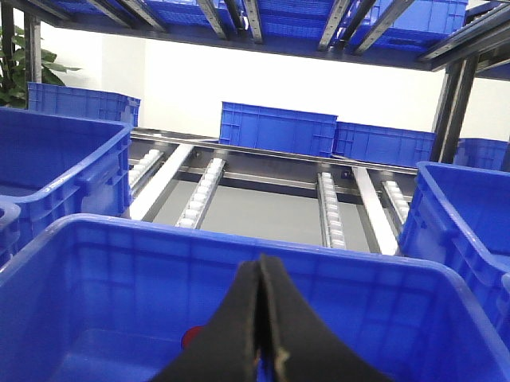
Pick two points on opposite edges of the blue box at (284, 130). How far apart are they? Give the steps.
Actual size ≈ 42.7 cm
Endpoints: (220, 122), (333, 136)
Apparent size = sqrt((333 - 220)^2 + (136 - 122)^2) = 114 px
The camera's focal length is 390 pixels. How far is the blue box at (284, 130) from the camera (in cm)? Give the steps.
Depth = focal length * actual size / apparent size = 390 * 42.7 / 114 = 146.1 cm
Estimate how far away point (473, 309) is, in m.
0.365
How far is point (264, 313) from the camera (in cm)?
9.3
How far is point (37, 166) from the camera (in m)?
0.780
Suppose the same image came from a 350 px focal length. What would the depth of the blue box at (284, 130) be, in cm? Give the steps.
Depth = focal length * actual size / apparent size = 350 * 42.7 / 114 = 131.1 cm
